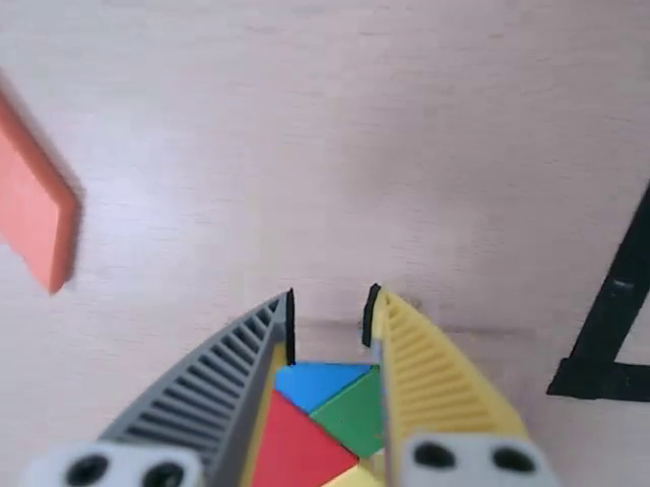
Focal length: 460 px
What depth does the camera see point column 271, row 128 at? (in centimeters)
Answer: 13.9cm
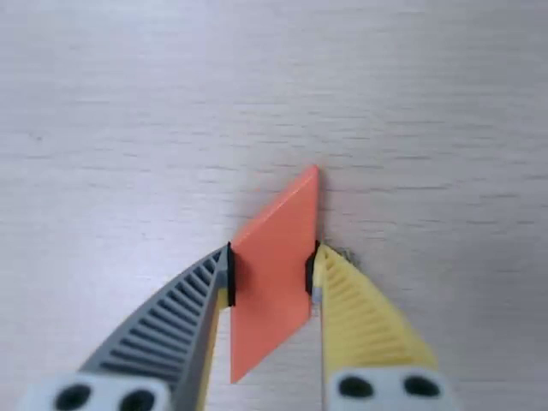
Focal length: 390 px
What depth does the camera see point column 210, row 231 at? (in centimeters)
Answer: 11.7cm
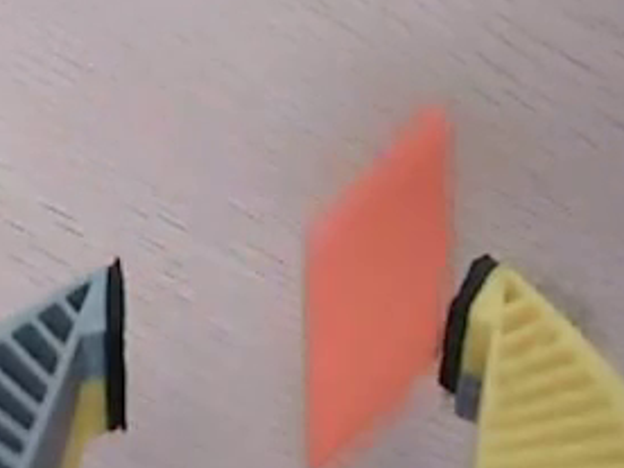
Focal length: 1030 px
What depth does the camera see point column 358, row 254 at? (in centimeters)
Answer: 18.7cm
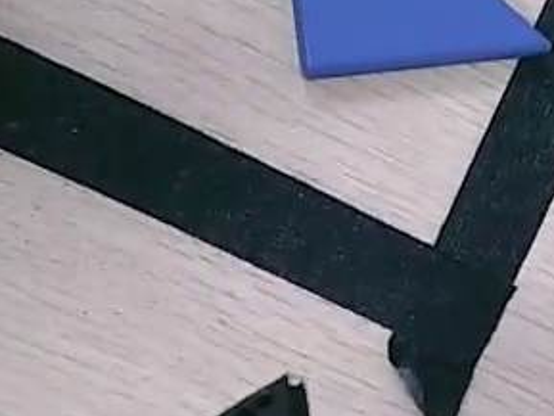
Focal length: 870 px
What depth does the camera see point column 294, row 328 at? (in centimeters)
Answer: 17.3cm
